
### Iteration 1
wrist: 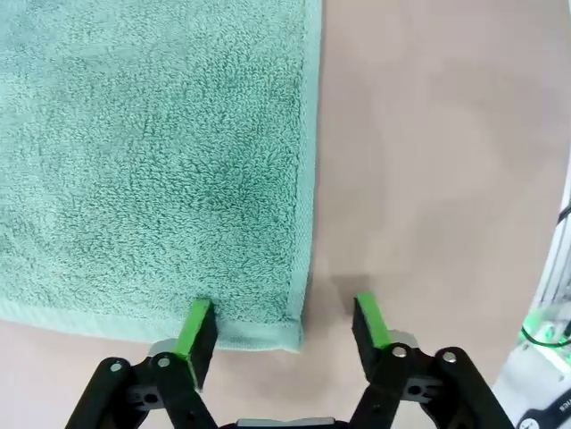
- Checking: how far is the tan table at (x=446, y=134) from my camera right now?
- 127 millimeters

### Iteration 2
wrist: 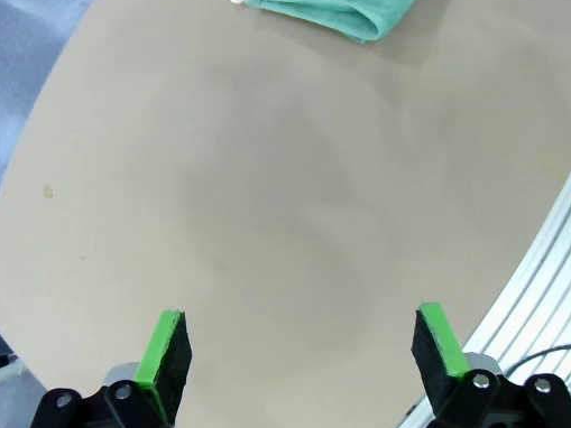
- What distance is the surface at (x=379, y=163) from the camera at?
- 377 millimeters
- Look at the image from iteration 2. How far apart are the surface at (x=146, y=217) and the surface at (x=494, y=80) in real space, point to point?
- 393 millimeters
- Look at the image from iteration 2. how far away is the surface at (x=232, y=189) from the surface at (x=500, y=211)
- 265 millimeters
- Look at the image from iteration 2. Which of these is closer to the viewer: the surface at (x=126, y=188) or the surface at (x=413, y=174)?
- The surface at (x=413, y=174)
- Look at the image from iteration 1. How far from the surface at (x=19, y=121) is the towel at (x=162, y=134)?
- 80 millimeters
